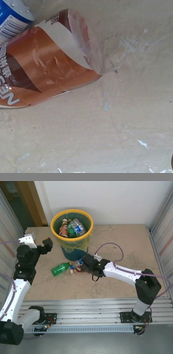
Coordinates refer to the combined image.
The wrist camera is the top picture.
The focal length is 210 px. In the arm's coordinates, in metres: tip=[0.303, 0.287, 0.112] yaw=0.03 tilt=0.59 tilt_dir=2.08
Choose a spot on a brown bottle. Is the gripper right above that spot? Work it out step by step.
Brown bottle: at (34, 71)
Spot straight below the gripper: (102, 119)
Offset right in the image ≈ -0.037 m
Offset up in the image ≈ 0.040 m
Image right, in the arm's axes = (cos(yaw), sin(yaw)) = (cos(0.03), sin(0.03)) = (1.000, 0.030)
Image up, in the arm's axes = (-sin(yaw), cos(yaw)) = (-0.030, 1.000)
Move = offset right × image right + offset up × image up = -0.037 × (1.000, 0.030) + 0.040 × (-0.030, 1.000) = (-0.038, 0.039) m
New position = tip + move = (0.303, 0.287) + (-0.038, 0.039) = (0.265, 0.326) m
Length of the move = √((-0.038)² + 0.039²) = 0.054 m
Lined up (within 0.02 m)? 0.054 ≥ 0.02, so no
